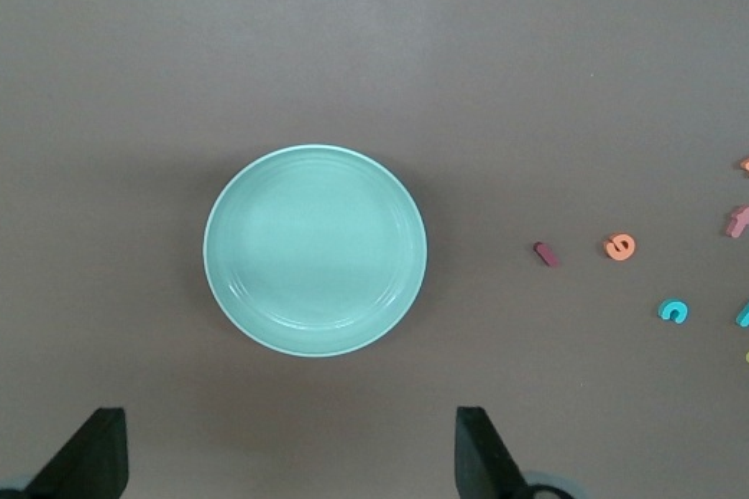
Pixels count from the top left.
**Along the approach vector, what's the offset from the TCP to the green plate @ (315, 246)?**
35.3cm.

